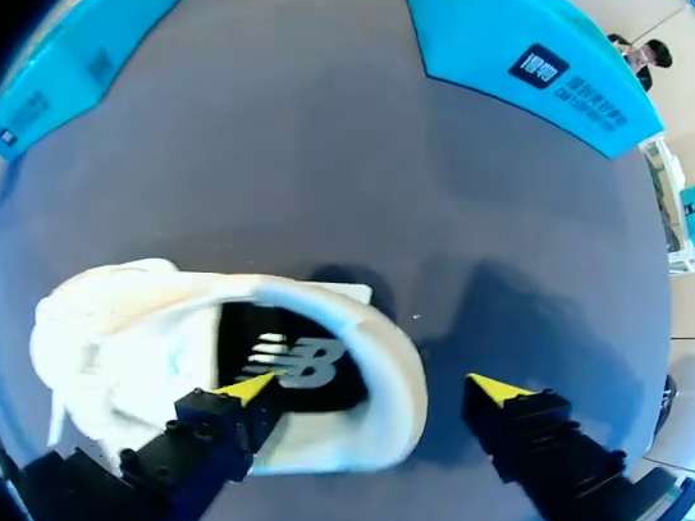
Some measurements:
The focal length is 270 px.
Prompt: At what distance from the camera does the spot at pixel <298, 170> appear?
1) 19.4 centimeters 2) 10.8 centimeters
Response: 1)

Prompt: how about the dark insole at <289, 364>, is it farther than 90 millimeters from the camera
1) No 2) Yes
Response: 2)

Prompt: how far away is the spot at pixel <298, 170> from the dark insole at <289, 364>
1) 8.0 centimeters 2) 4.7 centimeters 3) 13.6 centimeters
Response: 3)

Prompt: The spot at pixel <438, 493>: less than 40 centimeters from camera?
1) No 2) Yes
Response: 2)

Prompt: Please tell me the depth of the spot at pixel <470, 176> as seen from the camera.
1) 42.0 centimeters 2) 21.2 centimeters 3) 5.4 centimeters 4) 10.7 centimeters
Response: 2)

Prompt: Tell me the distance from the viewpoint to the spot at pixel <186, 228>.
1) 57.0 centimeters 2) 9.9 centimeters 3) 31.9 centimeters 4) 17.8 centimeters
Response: 4)

